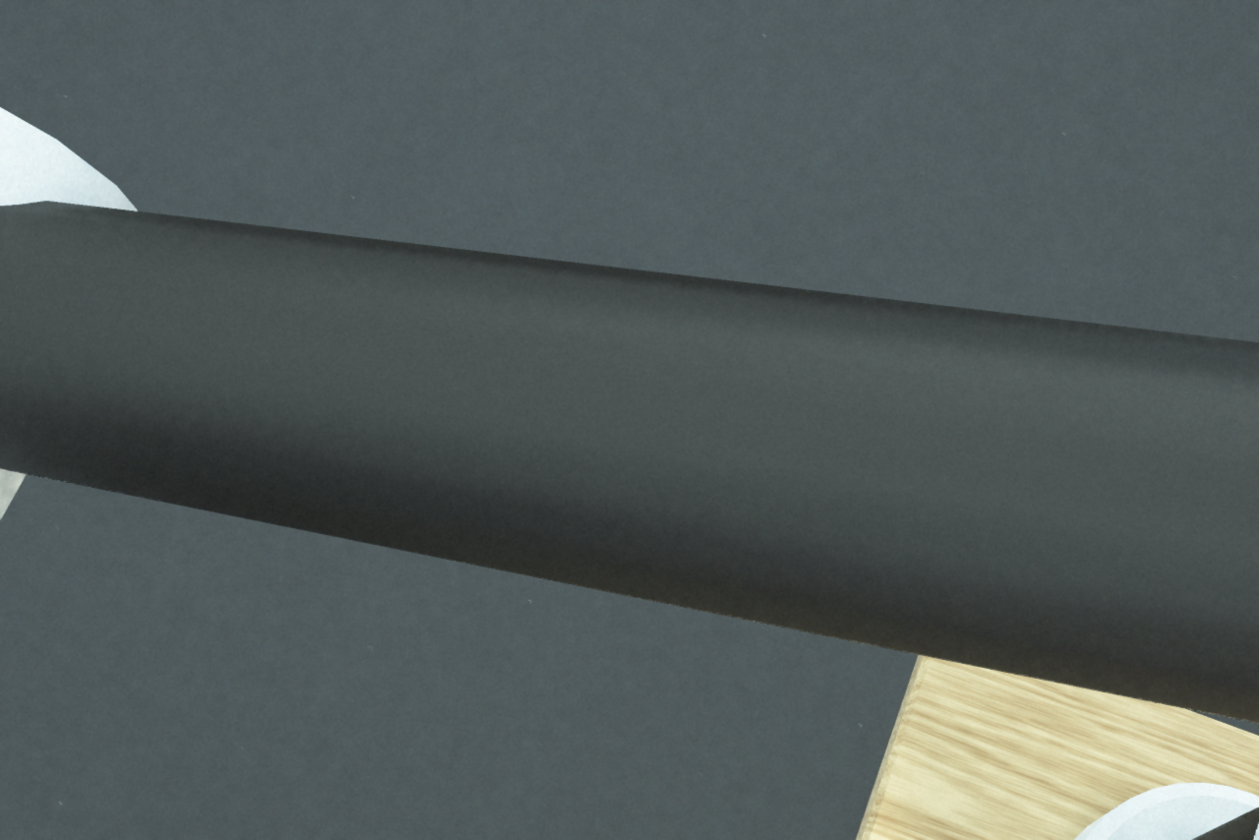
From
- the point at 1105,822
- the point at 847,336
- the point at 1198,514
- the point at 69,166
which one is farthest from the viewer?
the point at 1105,822

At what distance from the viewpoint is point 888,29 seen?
1.32 meters

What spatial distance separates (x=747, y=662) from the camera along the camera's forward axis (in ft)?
3.82

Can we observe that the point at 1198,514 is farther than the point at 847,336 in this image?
No

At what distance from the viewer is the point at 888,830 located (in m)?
0.52

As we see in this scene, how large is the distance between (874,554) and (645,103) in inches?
43.42

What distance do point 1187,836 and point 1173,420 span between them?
30.9cm

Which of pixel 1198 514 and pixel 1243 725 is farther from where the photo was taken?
pixel 1243 725

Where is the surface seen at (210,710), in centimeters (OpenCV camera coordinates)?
(-25.7, 17.8, 115.7)

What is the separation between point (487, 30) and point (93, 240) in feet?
3.50

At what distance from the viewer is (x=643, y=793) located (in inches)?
44.81

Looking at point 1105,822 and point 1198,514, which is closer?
point 1198,514

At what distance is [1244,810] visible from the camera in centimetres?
48.9

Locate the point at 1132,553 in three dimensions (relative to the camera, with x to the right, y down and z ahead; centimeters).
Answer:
(5.5, 1.5, 20.8)

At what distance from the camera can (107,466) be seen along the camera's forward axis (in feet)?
0.92

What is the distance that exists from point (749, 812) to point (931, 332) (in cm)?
93.9

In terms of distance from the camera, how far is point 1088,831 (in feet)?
1.63

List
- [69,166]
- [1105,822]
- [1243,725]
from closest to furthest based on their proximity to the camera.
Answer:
[69,166]
[1105,822]
[1243,725]

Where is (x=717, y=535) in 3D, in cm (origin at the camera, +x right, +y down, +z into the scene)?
(1.1, 1.4, 23.2)

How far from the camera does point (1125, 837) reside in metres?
0.49

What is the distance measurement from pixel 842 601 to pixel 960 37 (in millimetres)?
1144

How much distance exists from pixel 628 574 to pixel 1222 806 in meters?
0.30

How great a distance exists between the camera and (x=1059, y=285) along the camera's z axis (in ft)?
4.11
